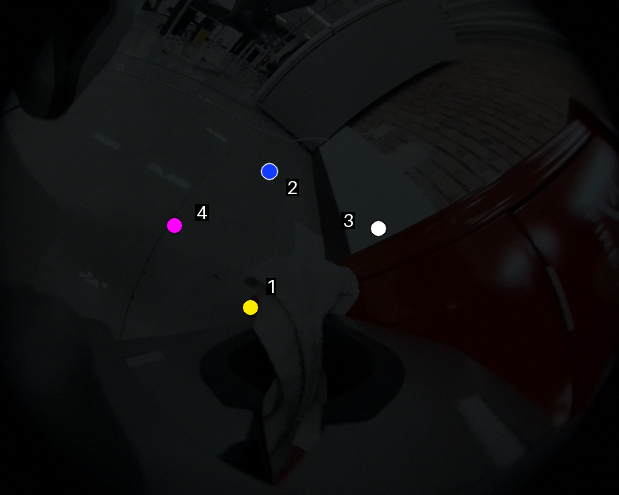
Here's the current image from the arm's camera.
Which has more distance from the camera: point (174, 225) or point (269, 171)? Point (269, 171).
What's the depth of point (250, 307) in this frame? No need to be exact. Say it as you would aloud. Twenty centimetres.
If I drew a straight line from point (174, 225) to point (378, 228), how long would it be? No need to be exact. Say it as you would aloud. Forty-seven centimetres.
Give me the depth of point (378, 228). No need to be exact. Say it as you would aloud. Thirty-nine centimetres.
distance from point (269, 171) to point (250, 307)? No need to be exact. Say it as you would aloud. Forty-four centimetres.
